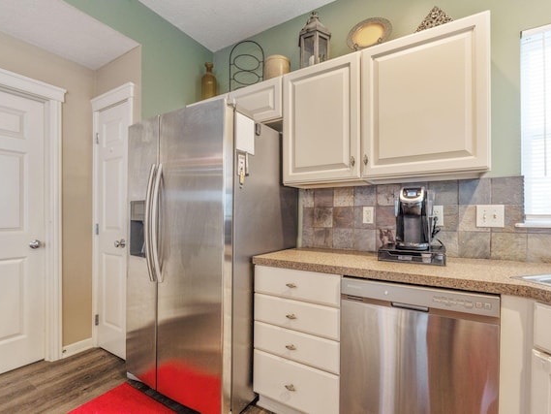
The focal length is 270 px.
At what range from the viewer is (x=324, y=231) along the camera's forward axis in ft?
6.67

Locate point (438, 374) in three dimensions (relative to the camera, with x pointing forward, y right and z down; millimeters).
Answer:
(1088, 672, 690)

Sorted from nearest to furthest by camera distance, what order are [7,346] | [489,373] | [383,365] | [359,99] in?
[489,373] → [383,365] → [359,99] → [7,346]

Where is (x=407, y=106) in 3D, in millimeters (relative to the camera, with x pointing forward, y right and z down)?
(1416, 706, -538)

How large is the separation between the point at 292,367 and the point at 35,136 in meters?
2.55

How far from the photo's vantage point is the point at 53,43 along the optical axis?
2165mm

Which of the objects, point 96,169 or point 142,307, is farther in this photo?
point 96,169

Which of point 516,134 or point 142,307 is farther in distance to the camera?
point 142,307

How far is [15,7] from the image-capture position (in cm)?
182

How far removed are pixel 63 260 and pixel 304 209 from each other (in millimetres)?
2023

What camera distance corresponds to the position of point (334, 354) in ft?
4.40

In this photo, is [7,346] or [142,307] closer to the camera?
[142,307]

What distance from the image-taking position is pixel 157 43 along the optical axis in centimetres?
227

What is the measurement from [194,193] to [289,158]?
26.3 inches

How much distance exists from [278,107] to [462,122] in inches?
43.5

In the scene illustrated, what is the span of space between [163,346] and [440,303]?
1535 millimetres

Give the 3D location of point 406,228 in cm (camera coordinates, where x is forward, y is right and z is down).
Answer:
(145, 72, 12)

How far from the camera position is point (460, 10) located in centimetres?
158

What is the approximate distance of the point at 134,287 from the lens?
1812mm

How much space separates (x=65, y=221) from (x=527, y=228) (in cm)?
320

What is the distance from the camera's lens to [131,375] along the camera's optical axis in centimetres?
194

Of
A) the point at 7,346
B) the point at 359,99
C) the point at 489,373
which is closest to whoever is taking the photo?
the point at 489,373

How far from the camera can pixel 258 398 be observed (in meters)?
1.69
